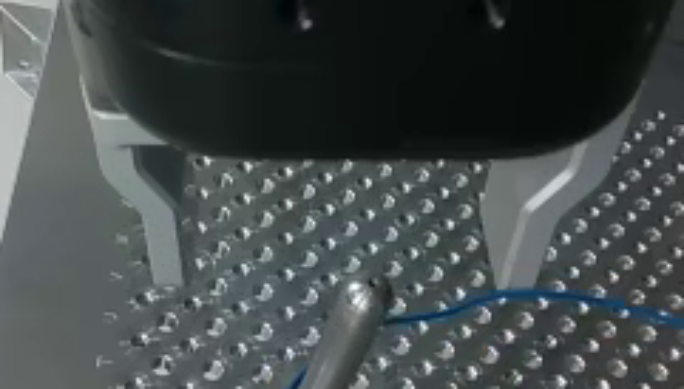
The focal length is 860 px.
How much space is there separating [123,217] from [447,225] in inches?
6.11

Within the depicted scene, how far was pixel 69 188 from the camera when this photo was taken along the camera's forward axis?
379 mm

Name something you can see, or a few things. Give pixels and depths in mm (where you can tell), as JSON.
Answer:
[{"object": "blue cable", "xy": [546, 296]}, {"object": "upright metal post", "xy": [316, 387], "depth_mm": 218}]

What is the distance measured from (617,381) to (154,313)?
0.669 ft

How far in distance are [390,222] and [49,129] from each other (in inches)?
6.53

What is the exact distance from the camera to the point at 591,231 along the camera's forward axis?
0.44 m

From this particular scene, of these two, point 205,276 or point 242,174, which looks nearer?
point 205,276

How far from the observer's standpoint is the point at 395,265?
399 millimetres

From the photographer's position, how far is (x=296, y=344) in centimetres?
35.8

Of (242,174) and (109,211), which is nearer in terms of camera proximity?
(109,211)

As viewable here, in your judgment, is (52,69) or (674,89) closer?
(52,69)

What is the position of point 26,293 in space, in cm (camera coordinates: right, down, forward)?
(-12.8, 4.0, 34.1)

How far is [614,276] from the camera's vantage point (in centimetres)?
42.7

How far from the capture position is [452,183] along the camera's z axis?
439 millimetres

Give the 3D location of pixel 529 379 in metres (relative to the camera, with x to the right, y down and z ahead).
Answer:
(0.080, 0.080, 0.377)

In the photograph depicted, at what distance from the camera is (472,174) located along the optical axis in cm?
44.6

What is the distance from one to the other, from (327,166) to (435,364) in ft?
0.37

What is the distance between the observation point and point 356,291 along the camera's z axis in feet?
0.62
